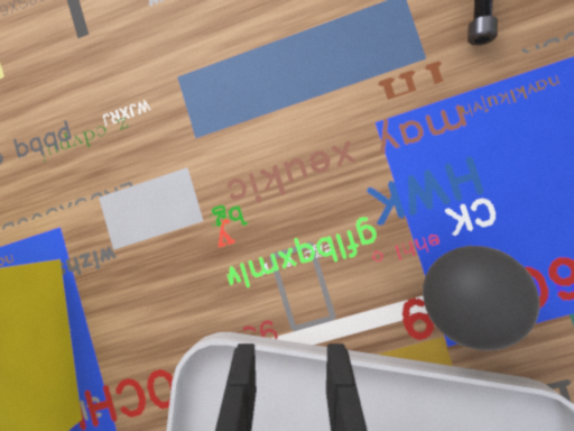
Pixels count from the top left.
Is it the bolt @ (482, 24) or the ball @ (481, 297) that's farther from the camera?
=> The bolt
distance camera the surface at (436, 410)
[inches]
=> Around 6.4 in
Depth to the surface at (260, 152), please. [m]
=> Around 0.177 m
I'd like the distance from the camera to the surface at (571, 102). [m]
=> Around 0.162 m
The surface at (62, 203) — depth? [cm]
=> Around 18.8 cm
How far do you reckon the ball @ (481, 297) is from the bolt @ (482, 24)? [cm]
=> Around 12.2 cm
